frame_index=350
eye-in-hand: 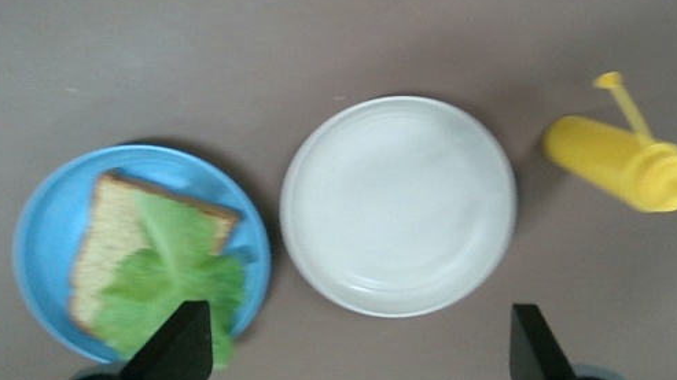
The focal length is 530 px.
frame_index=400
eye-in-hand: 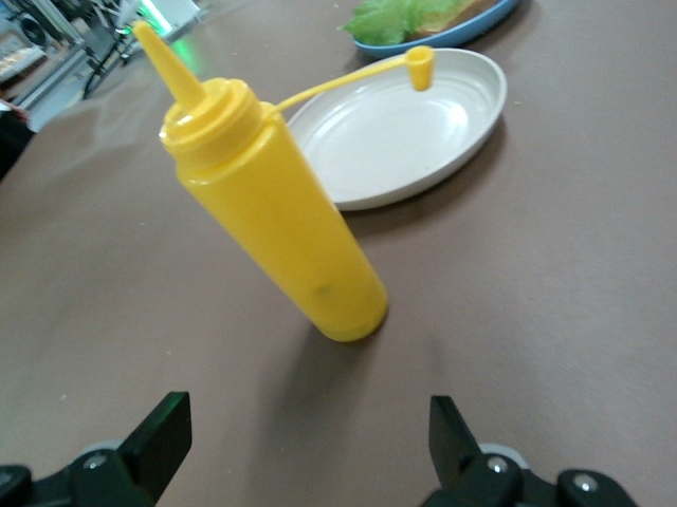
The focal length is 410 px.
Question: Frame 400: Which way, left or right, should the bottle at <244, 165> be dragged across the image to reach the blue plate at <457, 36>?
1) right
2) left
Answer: 1

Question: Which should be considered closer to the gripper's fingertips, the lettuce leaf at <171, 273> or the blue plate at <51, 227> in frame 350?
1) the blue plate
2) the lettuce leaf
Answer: 2

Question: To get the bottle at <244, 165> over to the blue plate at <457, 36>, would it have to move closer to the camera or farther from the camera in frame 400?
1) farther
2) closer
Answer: 1

